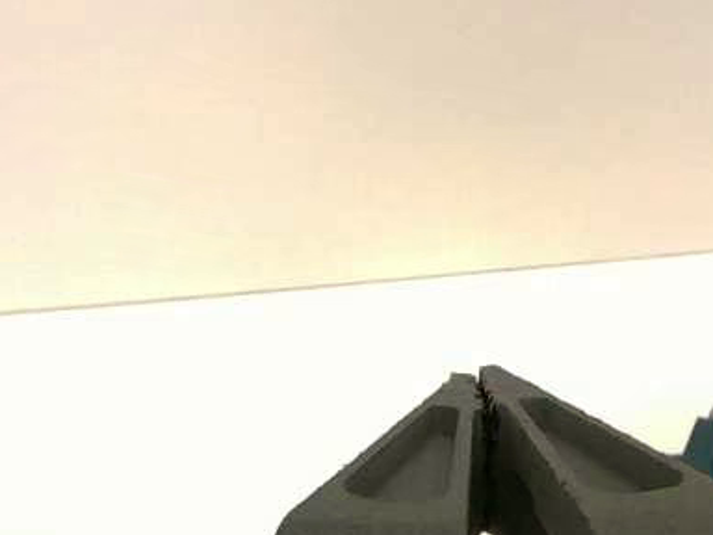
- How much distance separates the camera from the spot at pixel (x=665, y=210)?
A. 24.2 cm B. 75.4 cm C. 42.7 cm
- B
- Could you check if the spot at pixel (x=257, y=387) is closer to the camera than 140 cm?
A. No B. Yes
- B
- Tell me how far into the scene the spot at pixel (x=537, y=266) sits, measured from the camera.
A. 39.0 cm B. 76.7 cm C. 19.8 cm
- B
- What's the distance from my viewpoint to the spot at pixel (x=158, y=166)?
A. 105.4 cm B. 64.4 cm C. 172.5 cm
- B
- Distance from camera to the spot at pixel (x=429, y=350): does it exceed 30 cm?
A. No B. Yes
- B
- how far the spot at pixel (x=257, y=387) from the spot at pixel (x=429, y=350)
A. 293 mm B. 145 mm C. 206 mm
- B
